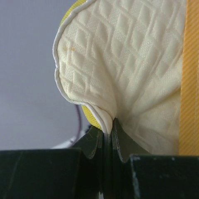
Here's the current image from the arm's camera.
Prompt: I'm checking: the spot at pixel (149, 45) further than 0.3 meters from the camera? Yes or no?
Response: no

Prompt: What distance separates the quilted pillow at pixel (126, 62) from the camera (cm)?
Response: 13.3

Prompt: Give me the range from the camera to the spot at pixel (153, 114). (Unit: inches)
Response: 5.5

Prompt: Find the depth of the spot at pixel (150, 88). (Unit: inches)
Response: 5.3

